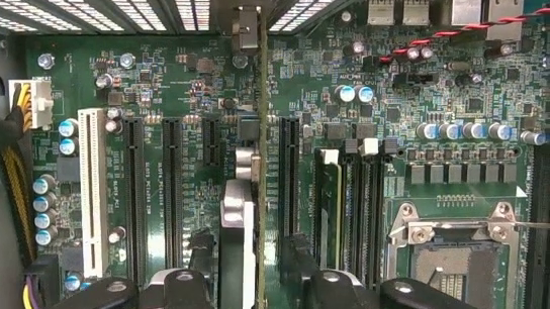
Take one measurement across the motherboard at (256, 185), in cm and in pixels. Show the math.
Physical size ≈ 27.1 cm
Edges: (35, 195), (531, 173)
Size in the image = √((531 − 35)² + (195 − 173)²) = 496 px
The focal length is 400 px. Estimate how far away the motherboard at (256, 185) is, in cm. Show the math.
Distance from the camera = focal length × physical size ÷ size in the image = 400 × 27.1 ÷ 496 = 21.9 cm
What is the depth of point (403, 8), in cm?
19.6
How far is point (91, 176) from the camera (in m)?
0.201
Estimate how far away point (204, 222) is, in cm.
21.5
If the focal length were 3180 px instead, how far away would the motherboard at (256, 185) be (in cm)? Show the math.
Distance from the camera = focal length × physical size ÷ size in the image = 3180 × 27.1 ÷ 496 = 173.7 cm
